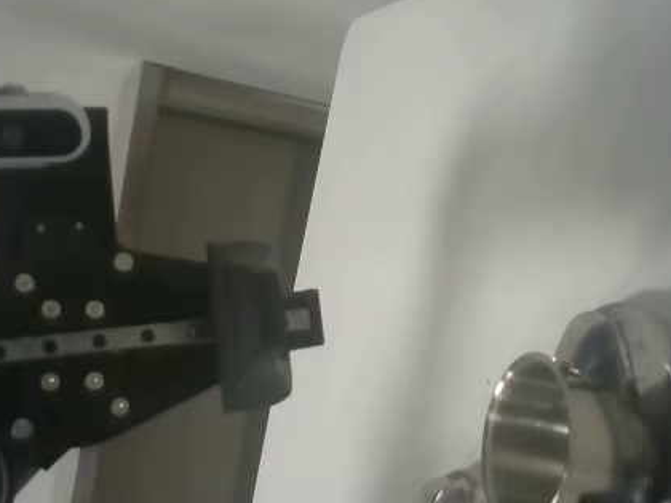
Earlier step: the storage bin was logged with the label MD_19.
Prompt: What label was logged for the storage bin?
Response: The storage bin was logged with the label MD_19.

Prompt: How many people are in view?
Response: None.

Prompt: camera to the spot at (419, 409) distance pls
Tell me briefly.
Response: That's 19.8 inches.

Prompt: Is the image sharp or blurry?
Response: Blurry.

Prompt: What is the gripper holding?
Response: The gripper isn't holding anything.

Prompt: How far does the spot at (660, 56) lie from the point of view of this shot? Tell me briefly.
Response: About 14.2 inches.

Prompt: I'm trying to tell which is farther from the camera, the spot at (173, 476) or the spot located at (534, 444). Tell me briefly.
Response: The spot at (173, 476), by depth.

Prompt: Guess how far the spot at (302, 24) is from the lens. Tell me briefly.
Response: I'd say 29.5 inches.

